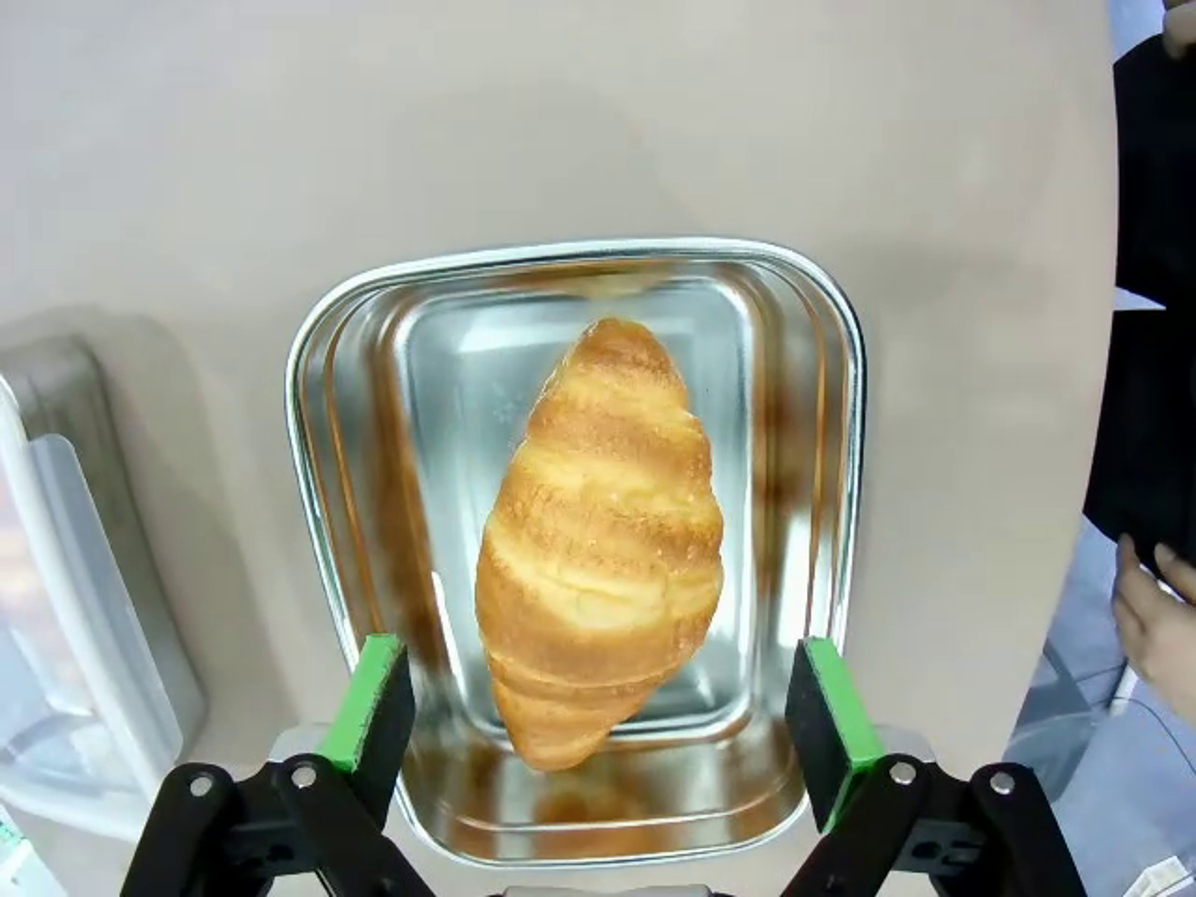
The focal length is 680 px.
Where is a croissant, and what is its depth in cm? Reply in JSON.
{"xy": [602, 533], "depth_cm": 15.8}
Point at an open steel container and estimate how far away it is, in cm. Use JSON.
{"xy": [821, 561], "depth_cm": 16.6}
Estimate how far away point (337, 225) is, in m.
0.18
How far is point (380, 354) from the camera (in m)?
0.18
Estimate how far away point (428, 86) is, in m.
0.16
